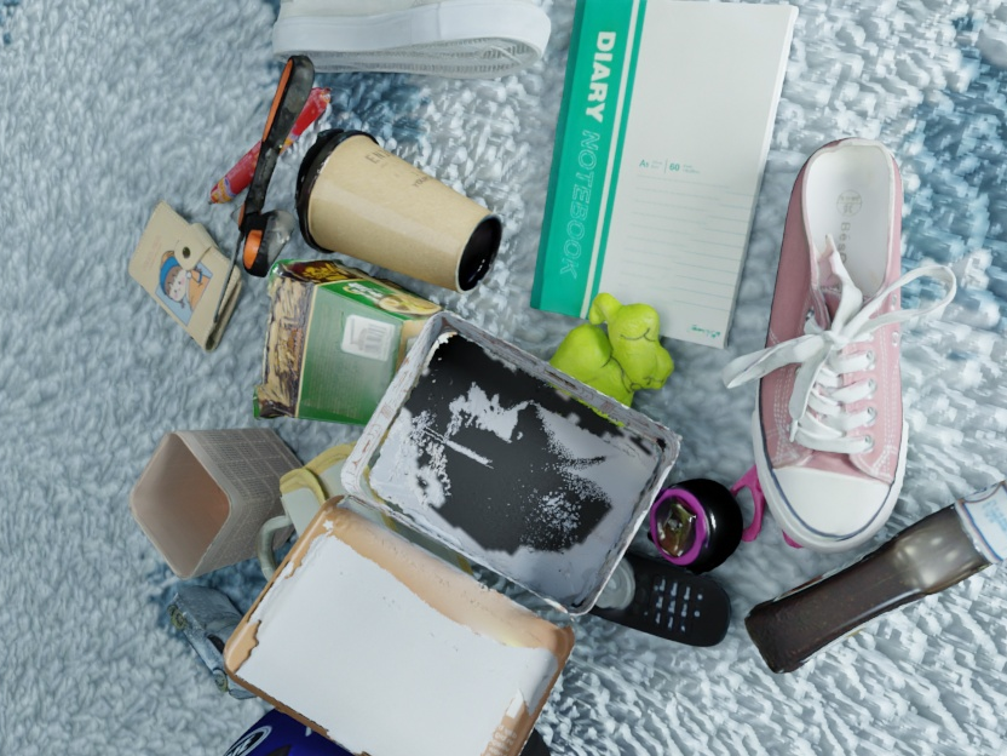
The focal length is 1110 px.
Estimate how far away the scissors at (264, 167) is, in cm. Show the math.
Edges: (294, 55), (252, 276)
Real size across the line of sight ≈ 16.7 cm
Apparent size = √((294 − 252)² + (276 − 55)²) = 225 px
Distance from the camera = focal length × real size ÷ apparent size = 1110 × 16.7 ÷ 225 = 82.4 cm
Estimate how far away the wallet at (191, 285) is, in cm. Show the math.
Edges: (144, 229), (230, 316)
Real size across the line of sight ≈ 10.5 cm
Apparent size = √((230 − 144)² + (316 − 229)²) = 122 px
Distance from the camera = focal length × real size ÷ apparent size = 1110 × 10.5 ÷ 122 = 95.5 cm
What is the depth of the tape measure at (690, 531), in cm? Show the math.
Edges: (648, 525), (743, 525)
Real size across the line of sight ≈ 6.1 cm
Apparent size = 743 − 648 = 95 px
Distance from the camera = focal length × real size ÷ apparent size = 1110 × 6.1 ÷ 95 = 71.3 cm
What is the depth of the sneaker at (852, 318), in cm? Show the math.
Edges: (888, 150), (784, 538)
Real size across the line of sight ≈ 22.6 cm
Apparent size = √((888 − 784)² + (538 − 150)²) = 402 px
Distance from the camera = focal length × real size ÷ apparent size = 1110 × 22.6 ÷ 402 = 62.4 cm
